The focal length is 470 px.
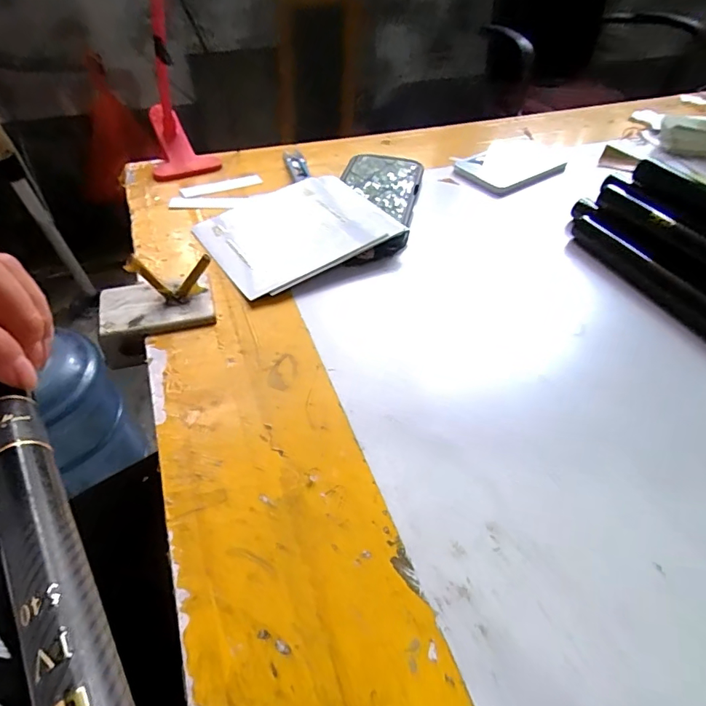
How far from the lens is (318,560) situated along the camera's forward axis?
23.4 cm

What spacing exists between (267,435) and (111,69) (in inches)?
53.86

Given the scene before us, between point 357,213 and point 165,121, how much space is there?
260 millimetres

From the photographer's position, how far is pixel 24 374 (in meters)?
0.195

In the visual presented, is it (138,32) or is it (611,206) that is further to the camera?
(138,32)

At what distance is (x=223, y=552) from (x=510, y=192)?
44.0 cm

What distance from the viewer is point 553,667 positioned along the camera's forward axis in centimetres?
20.6

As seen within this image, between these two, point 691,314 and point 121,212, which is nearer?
point 691,314

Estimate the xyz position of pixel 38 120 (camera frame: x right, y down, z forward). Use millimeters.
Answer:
(-836, -619, 1241)

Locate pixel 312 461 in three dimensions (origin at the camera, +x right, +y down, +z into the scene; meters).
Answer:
(-0.024, 0.064, 0.272)

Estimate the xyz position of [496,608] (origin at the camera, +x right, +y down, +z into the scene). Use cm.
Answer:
(6.8, 12.2, 22.3)

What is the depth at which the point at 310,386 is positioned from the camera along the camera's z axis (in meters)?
0.312

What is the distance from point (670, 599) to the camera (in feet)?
0.746

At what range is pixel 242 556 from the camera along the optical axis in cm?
23.5

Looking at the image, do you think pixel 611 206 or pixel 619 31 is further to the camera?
pixel 619 31

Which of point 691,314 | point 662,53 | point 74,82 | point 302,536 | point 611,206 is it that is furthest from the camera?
point 662,53

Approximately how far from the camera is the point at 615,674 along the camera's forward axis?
0.205 m

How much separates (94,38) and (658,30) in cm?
162.6

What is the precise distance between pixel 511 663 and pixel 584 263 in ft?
1.129

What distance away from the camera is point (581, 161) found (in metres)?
0.551

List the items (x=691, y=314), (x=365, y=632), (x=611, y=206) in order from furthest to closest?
(x=611, y=206), (x=691, y=314), (x=365, y=632)

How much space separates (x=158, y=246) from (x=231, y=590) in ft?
1.001

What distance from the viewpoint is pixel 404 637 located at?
21.3cm
